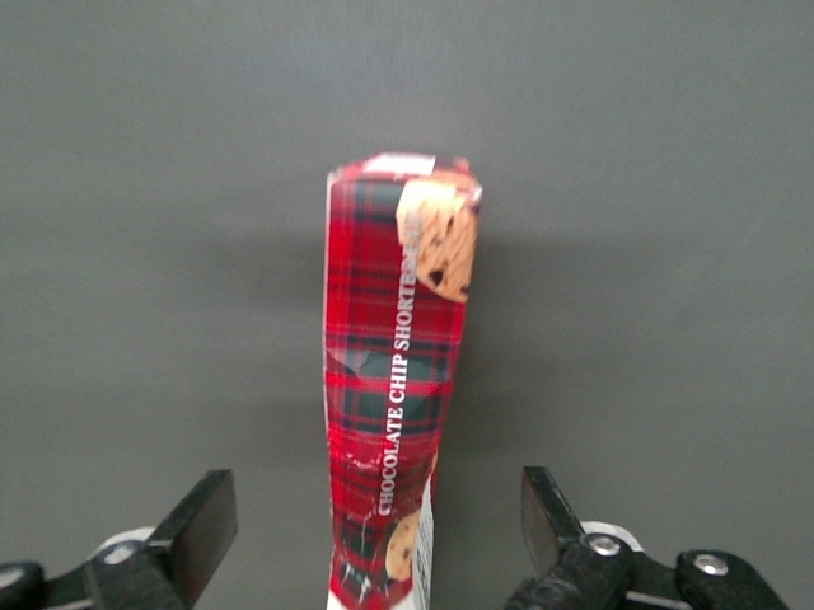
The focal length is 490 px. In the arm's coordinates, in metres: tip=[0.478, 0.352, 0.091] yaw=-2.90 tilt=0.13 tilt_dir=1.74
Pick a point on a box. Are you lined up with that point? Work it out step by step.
Box: at (392, 369)
Spot straight below the gripper: (374, 464)
Error right in the image ≈ 0.006 m
Error up in the image ≈ 0.034 m
Image right, in the arm's axes = (cos(yaw), sin(yaw)) = (cos(-2.90), sin(-2.90)) = (-0.971, -0.239)
Image up, in the arm's axes = (-sin(yaw), cos(yaw)) = (0.239, -0.971)
Move = error right × image right + error up × image up = 0.006 × (-0.971, -0.239) + 0.034 × (0.239, -0.971) = (0.002, -0.034) m
Goal = tip + move = (0.478, 0.352) + (0.002, -0.034) = (0.480, 0.318) m
Length of the move = √(0.002² + (-0.034)²) = 0.034 m
Lined up (within 0.02 m)? 0.034 ≥ 0.02, so no
